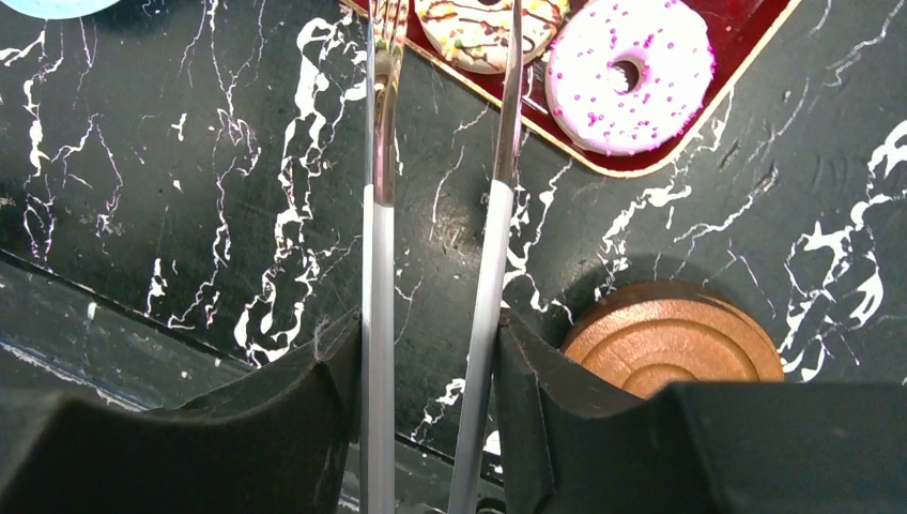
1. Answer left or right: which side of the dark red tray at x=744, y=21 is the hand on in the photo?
left
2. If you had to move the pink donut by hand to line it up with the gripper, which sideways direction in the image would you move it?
left
